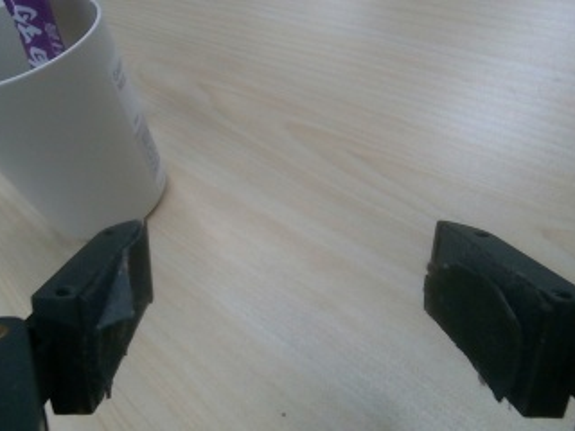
Prompt: Tell which is farther away: point 507,33 or point 230,254.
Response: That's point 507,33.

Prompt: Tell which is farther away: point 468,295 or point 76,139.
Response: That's point 76,139.

Prompt: Tell which is farther away: point 286,372 or point 543,318.
Response: That's point 286,372.

Prompt: what is distance between point 543,318 and point 76,139
Response: It comes to 172 mm.

Prompt: From where this photo was taken, how far away is point 214,316?
Response: Somewhere near 174 mm.

